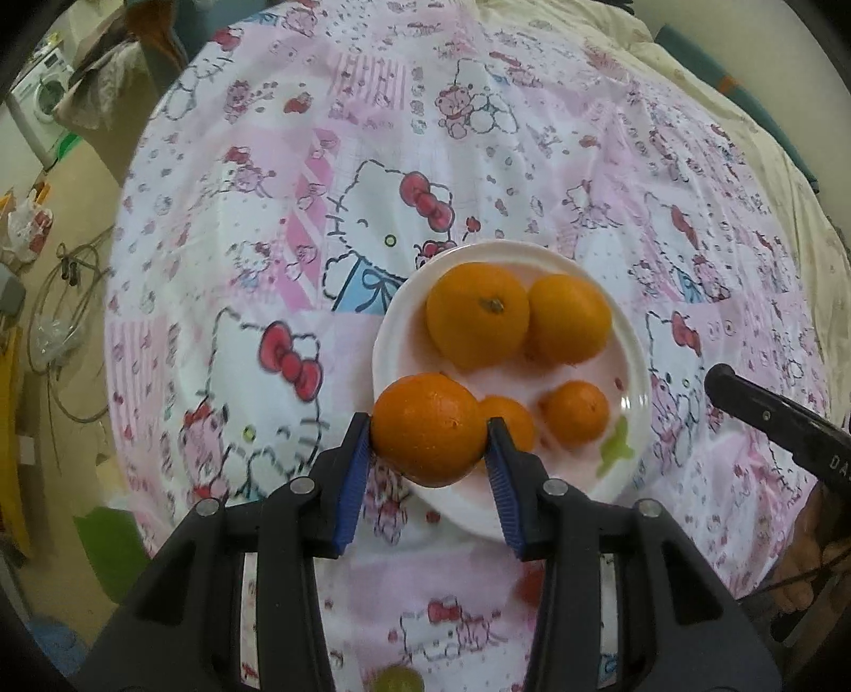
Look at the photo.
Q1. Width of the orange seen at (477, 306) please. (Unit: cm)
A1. To fit around the orange seen at (477, 306), the fingers should spread 6.0 centimetres.

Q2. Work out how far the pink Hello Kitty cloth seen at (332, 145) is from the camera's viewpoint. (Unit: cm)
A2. The distance from the camera to the pink Hello Kitty cloth seen at (332, 145) is 22.9 centimetres.

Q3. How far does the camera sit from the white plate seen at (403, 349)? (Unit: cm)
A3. The distance from the camera to the white plate seen at (403, 349) is 19.0 centimetres.

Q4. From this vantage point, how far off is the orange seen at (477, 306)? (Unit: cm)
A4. In this image, the depth of the orange seen at (477, 306) is roughly 17.1 centimetres.

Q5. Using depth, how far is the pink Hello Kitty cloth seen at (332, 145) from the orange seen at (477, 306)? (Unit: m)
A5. The real-world distance between the pink Hello Kitty cloth seen at (332, 145) and the orange seen at (477, 306) is approximately 0.187 metres.

